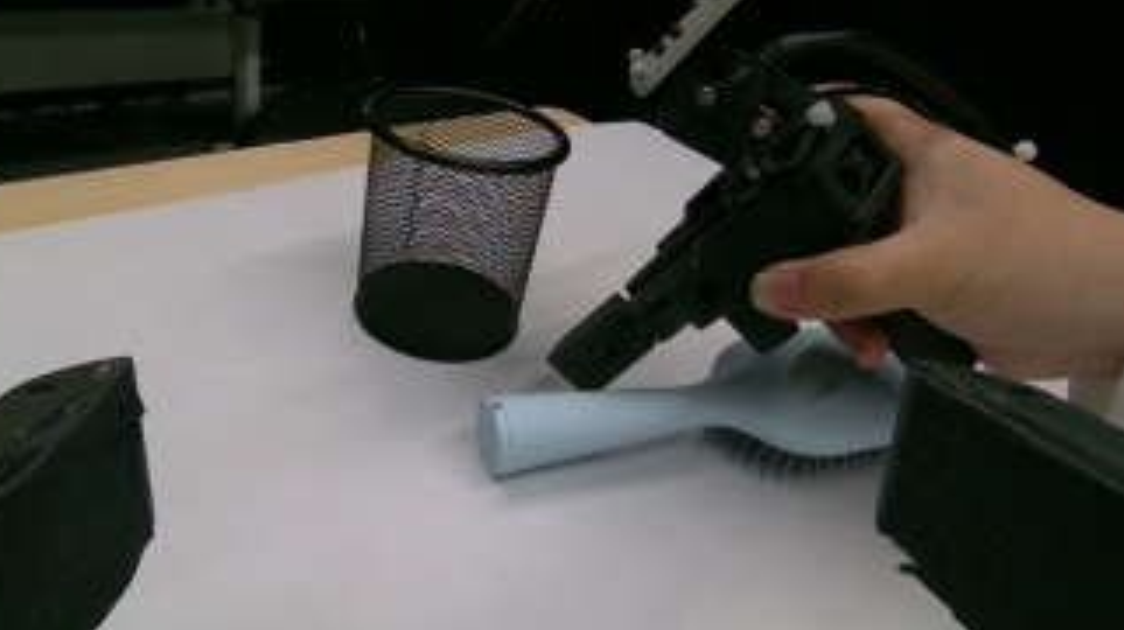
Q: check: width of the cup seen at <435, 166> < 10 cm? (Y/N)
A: Y
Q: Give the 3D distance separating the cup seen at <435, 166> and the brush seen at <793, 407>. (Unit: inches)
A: ~6.7 in
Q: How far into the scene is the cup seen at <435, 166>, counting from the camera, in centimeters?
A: ~29.5 cm
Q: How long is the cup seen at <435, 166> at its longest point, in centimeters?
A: ~12.8 cm
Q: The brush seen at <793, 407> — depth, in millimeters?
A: ~304 mm
